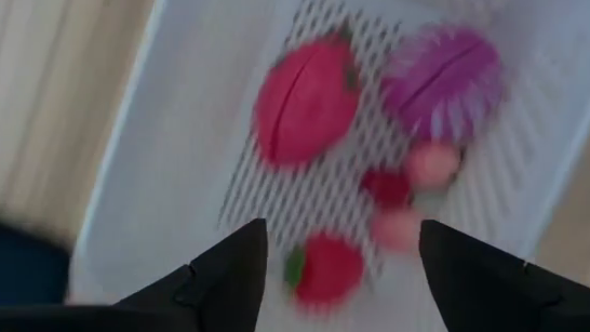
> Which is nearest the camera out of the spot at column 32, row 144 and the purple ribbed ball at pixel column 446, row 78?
the purple ribbed ball at pixel column 446, row 78
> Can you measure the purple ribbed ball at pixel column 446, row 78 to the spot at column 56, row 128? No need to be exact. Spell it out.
twenty-five centimetres
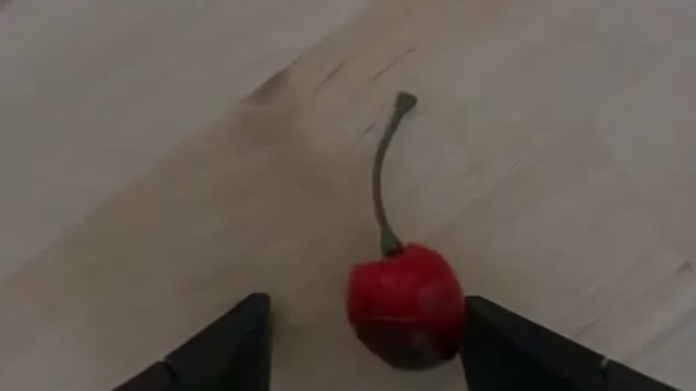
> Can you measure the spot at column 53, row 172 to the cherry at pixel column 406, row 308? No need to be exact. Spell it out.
eight centimetres
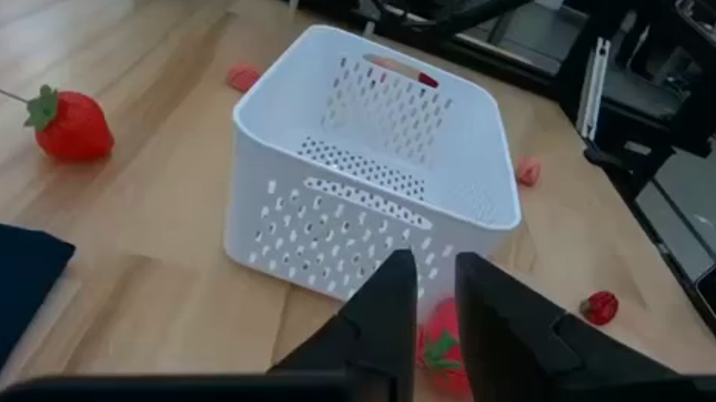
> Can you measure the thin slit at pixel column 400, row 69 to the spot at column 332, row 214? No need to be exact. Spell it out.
nineteen centimetres
